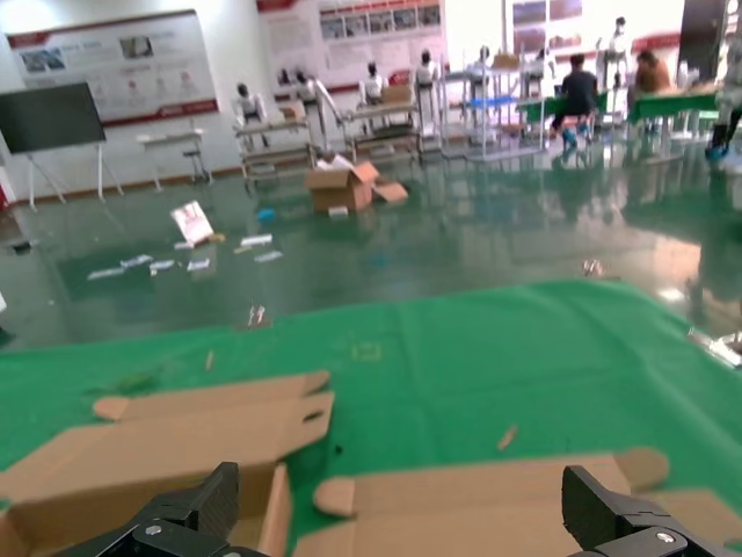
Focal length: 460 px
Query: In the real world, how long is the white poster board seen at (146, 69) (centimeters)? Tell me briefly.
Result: I make the white poster board seen at (146, 69) about 246 centimeters.
